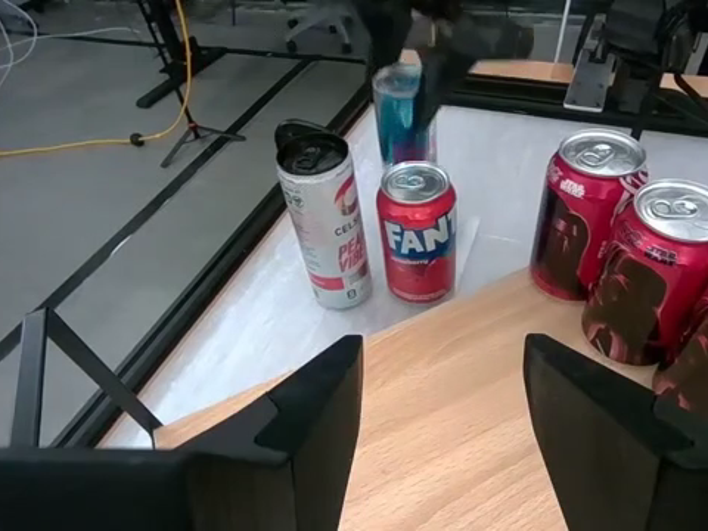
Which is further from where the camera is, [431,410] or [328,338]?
[328,338]

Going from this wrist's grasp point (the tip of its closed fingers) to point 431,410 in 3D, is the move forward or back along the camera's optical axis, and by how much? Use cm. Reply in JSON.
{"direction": "forward", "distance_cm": 21.5}

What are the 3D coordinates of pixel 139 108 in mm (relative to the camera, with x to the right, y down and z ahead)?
(-1194, -879, 2789)

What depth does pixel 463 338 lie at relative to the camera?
36.1cm

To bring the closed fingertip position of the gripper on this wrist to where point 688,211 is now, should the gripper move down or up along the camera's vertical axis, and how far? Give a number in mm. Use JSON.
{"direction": "up", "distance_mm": 51}

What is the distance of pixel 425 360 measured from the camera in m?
0.353

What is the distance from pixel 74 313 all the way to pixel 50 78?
2221mm

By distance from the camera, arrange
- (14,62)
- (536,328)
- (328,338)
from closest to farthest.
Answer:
1. (536,328)
2. (328,338)
3. (14,62)

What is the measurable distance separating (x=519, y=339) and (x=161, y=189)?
213.1 cm

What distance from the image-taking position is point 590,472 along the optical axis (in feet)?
0.237

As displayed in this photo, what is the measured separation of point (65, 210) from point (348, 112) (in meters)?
1.972

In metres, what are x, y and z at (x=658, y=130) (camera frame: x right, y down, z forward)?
(0.400, -0.177, 0.592)

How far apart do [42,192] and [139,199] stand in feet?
1.719

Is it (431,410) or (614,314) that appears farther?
(431,410)

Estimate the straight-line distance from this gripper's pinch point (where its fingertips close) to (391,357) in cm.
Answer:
25.5

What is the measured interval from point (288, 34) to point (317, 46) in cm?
19.5

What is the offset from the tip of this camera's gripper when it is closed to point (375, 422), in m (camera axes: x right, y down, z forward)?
(-0.005, 0.086, 0.215)

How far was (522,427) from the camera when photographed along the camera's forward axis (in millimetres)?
305

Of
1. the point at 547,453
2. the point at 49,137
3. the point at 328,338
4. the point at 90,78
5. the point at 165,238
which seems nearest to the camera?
the point at 547,453

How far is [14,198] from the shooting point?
233.5 centimetres

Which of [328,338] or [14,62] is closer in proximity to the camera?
[328,338]

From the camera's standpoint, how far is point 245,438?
62 millimetres

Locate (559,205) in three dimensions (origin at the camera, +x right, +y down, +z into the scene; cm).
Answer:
(13.9, -4.0, 31.2)

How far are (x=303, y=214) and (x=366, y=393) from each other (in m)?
0.141

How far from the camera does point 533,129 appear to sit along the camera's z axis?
2.074 feet

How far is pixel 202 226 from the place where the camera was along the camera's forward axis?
2005mm

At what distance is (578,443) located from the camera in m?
0.076
